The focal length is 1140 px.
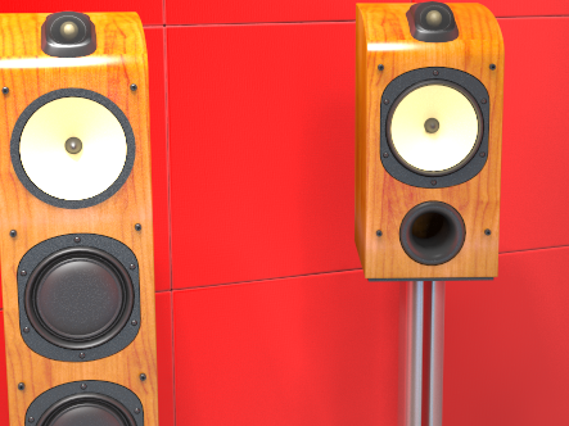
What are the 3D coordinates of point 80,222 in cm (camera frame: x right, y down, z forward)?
(-27, 1, 154)

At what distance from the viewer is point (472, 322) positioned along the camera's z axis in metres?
2.43

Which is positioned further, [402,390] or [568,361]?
[568,361]

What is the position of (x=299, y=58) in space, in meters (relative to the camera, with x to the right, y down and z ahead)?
(0.03, -0.30, 2.17)

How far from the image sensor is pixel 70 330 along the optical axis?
5.14 feet

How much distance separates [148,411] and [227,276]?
2.02ft

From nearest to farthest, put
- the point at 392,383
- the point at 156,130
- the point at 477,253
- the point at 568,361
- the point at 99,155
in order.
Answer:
1. the point at 99,155
2. the point at 477,253
3. the point at 156,130
4. the point at 392,383
5. the point at 568,361

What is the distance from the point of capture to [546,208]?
2439 millimetres

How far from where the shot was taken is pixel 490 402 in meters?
2.49

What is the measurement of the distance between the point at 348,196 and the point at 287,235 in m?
0.15

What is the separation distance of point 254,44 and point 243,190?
0.28 metres

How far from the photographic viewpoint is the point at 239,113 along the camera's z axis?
7.05 feet

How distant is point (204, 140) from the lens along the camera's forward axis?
7.01 feet

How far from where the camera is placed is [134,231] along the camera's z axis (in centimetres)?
156

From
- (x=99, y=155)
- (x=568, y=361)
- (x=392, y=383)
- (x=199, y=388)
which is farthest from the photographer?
(x=568, y=361)

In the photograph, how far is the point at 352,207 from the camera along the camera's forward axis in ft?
7.46

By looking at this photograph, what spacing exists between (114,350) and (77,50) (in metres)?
0.42

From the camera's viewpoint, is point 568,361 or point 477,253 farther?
point 568,361

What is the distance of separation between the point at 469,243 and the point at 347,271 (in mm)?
607

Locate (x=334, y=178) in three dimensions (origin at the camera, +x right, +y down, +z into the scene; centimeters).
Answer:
(10, -7, 225)

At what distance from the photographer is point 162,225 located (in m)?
2.14

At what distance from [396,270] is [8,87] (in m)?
0.63

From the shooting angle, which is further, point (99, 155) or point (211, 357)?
point (211, 357)
